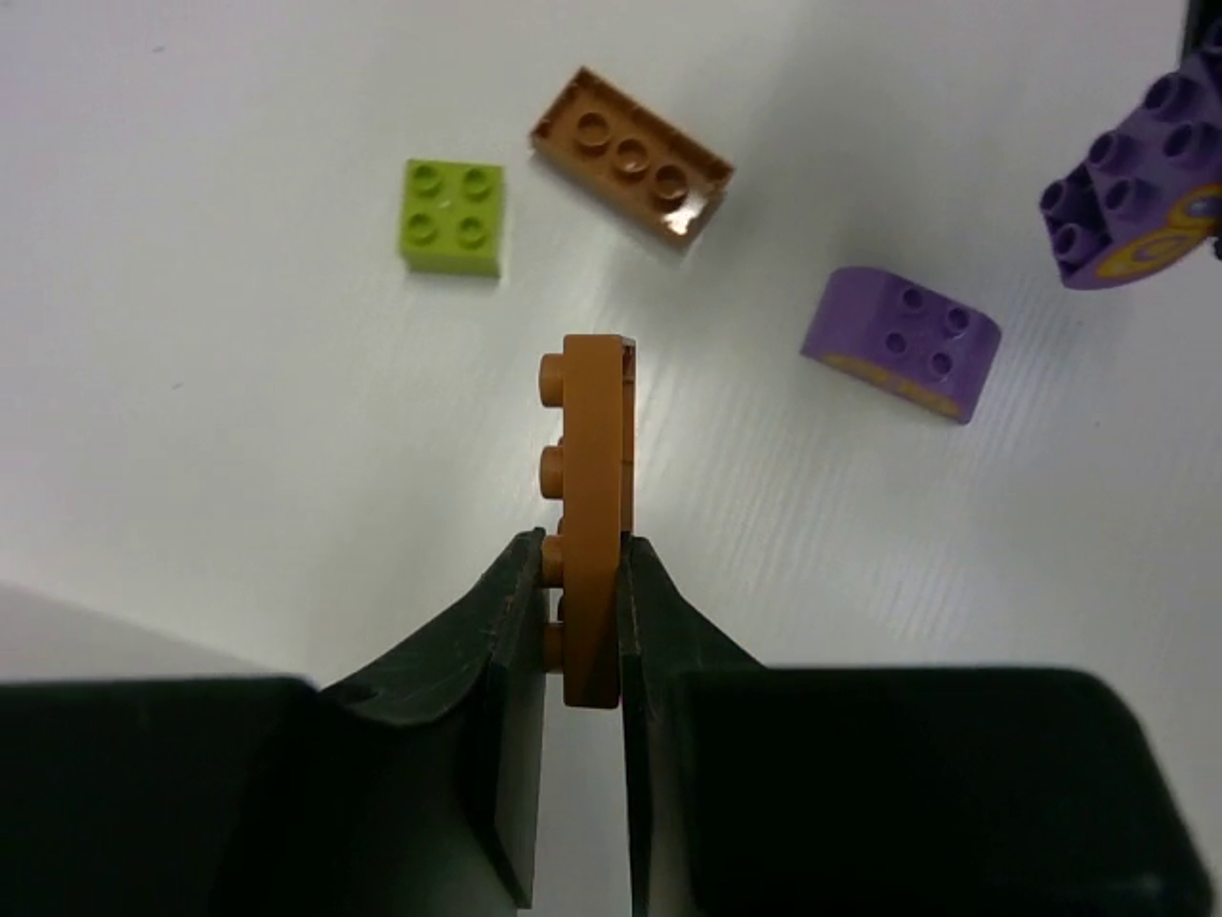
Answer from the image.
**With x counting up from the image's left edge, would assigning the rounded purple lego at (898, 342)'s x to the lime lego at (455, 214) by mistake give an x that is too large or too small?
A. too large
B. too small**
A

**Moving the rounded purple lego at (898, 342) the greatest distance sideways to touch a side border, which border, right or left, would it touch?
A. left
B. right**
A

